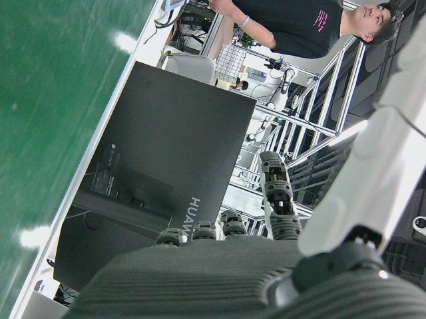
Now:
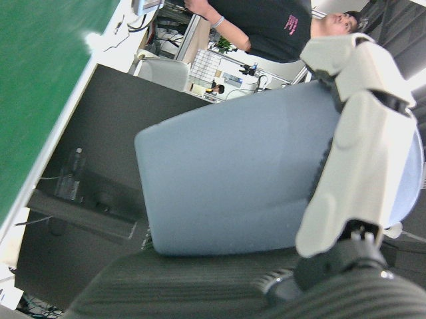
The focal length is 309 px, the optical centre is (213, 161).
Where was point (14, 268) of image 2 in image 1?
[53, 260]
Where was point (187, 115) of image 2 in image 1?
moved
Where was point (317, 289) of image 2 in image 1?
on the gripper
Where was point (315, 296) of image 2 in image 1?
on the gripper
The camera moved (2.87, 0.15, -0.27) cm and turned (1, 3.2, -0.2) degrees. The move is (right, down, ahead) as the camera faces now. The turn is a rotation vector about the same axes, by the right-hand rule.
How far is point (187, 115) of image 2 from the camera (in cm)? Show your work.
Same point in image 1: it moved, so can't triangulate
Depth by eye ≈ 11.6 cm
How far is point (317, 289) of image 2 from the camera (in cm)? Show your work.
Same point in image 1: it moves with the camera, so can't triangulate
Depth by eye ≈ 6.2 cm
